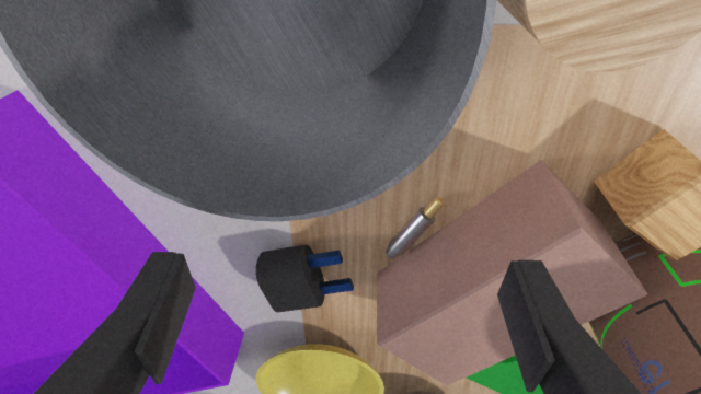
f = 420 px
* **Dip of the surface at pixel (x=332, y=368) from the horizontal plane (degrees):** 0 degrees
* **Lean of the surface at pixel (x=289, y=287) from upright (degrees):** 88 degrees
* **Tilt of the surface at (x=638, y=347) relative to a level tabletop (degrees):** 90 degrees
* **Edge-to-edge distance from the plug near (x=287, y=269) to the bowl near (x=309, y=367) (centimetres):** 4 centimeters
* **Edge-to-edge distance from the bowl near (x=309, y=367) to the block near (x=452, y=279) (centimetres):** 5 centimeters
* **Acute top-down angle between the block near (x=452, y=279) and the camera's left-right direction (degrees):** 48 degrees
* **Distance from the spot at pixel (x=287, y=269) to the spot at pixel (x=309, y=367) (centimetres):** 12 centimeters
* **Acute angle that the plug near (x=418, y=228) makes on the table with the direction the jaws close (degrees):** 61 degrees
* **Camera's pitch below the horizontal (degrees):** 53 degrees
